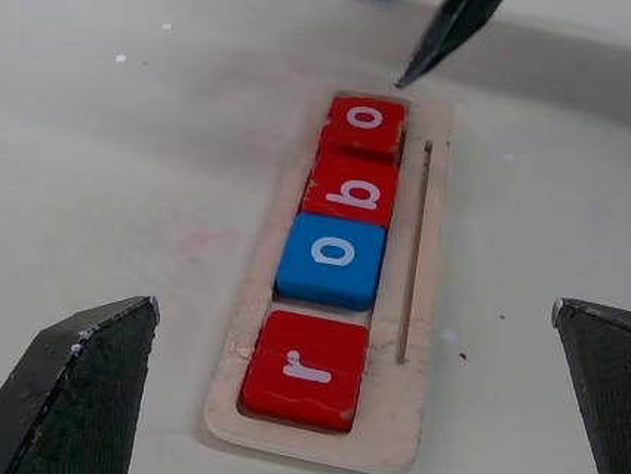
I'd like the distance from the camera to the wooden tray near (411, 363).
16.4 cm or so.

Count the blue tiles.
One blue tile.

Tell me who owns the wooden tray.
I can't tell from the photo who owns it.

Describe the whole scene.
A pale wooden tray holding a row of colored tiles with white letters on them lies on a whitish surface. Beside the row, the tray has a long narrow slot. Dark, partly visible gripper parts show at the edges of the view.

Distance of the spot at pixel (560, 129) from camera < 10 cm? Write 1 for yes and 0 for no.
0

